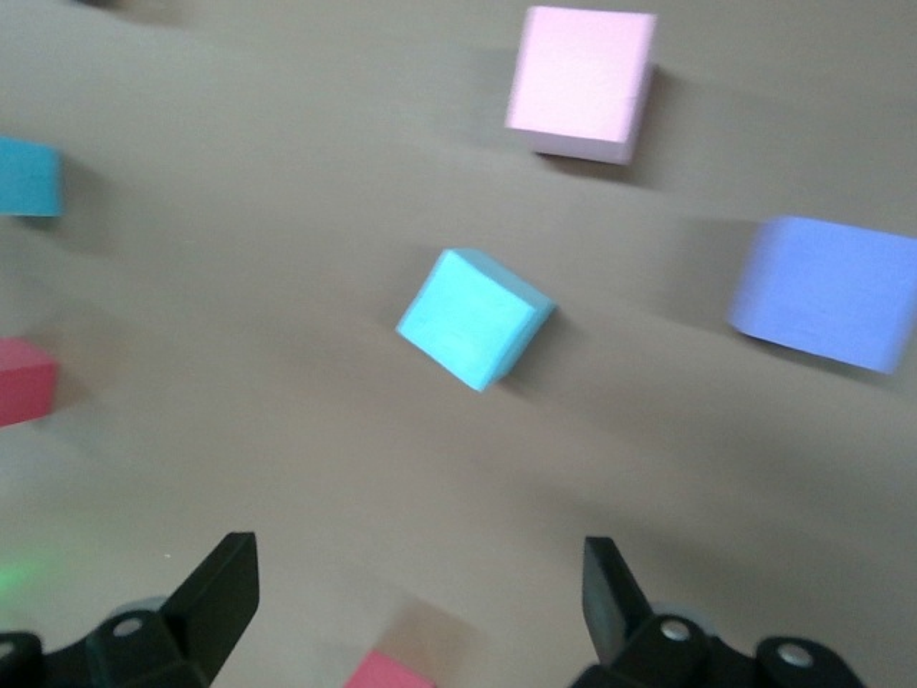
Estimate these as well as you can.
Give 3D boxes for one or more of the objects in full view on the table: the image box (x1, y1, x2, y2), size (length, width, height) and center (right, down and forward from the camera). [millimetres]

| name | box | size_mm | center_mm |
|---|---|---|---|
| pink cube | [506, 6, 656, 163] | [66, 65, 68] | [73, -139, 312] |
| blue cube | [397, 248, 554, 391] | [68, 63, 66] | [17, -18, 348] |

